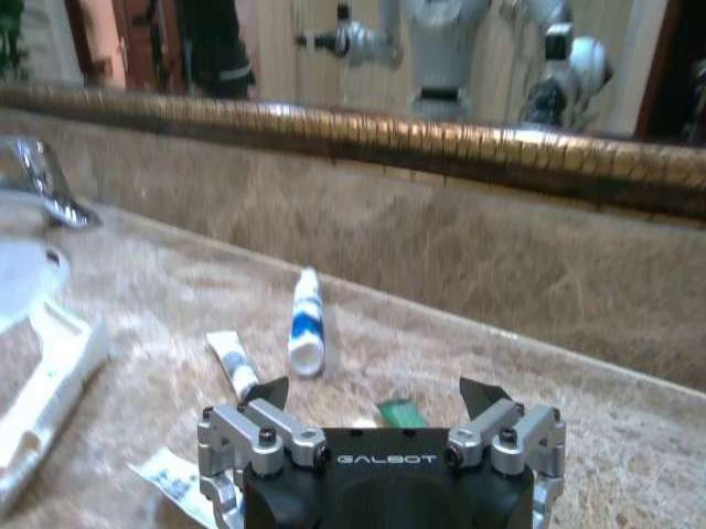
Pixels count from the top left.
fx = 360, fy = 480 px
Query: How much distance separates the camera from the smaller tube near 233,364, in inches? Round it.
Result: 15
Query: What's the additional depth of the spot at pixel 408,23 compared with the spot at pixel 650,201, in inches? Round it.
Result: 32
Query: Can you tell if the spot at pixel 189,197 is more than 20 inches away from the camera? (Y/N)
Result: Y
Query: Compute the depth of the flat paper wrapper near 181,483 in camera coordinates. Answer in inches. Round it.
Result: 11
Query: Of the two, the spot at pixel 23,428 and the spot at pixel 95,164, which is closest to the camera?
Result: spot at pixel 23,428
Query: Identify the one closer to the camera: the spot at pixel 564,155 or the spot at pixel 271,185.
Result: spot at pixel 564,155
